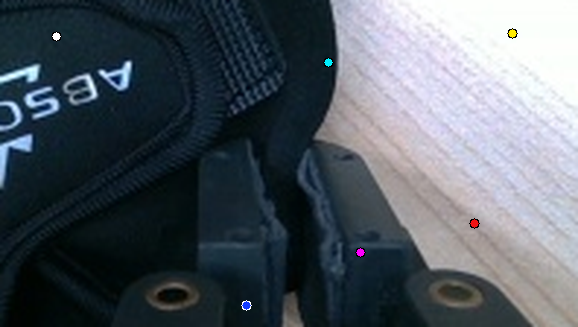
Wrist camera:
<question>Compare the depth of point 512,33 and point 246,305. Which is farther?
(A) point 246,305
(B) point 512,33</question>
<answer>B</answer>
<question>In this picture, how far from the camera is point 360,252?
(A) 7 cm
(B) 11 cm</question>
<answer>A</answer>
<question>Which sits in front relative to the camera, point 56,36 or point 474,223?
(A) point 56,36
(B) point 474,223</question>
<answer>A</answer>
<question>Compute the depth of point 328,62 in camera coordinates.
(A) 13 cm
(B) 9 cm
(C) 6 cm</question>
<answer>B</answer>
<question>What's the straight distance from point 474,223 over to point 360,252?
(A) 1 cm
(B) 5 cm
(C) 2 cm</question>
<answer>B</answer>
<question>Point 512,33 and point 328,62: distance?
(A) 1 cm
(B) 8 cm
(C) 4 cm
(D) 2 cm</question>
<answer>C</answer>
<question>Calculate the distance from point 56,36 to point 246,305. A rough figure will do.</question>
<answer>4 cm</answer>
